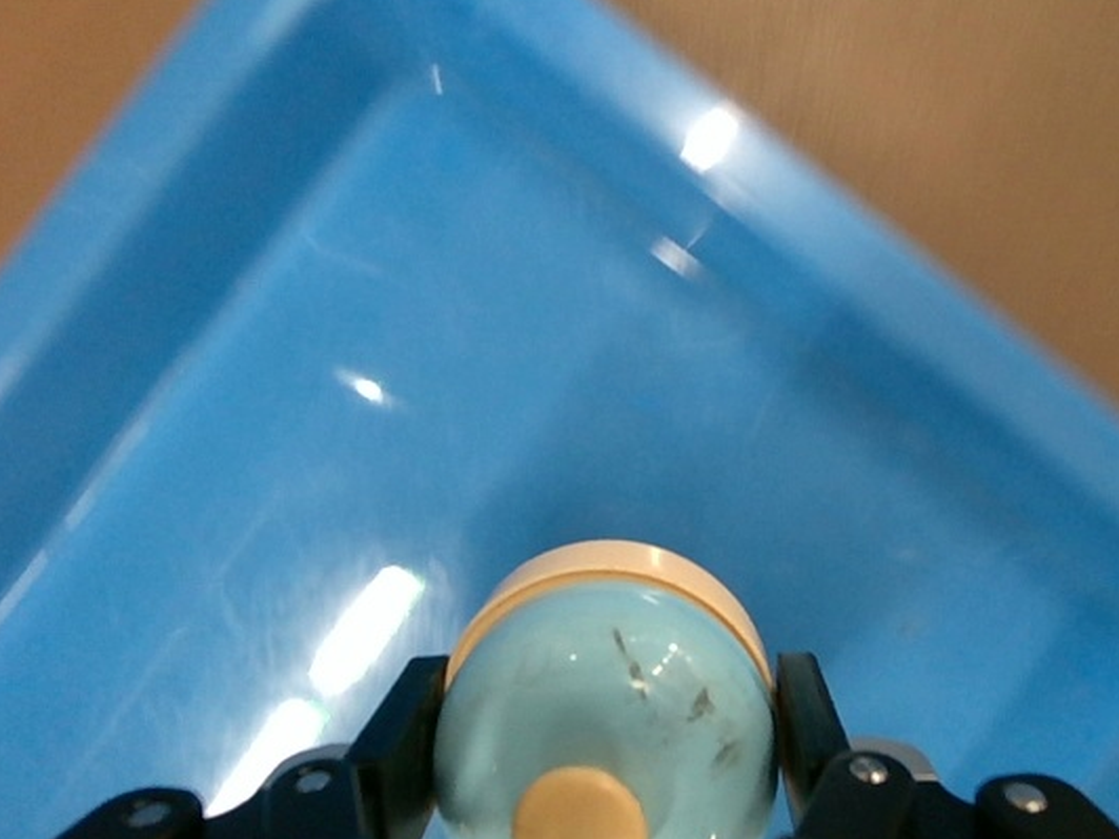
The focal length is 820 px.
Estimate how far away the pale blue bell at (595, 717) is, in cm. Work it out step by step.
Real size ≈ 5.5 cm
Edges: (440, 717), (775, 717)
Size in pixels = 775 − 440 = 335 px
Depth = focal length × real size / size in pixels = 820 × 5.5 / 335 = 13.5 cm
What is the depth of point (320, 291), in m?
0.180
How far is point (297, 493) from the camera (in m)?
0.182
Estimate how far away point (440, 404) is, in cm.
18.1
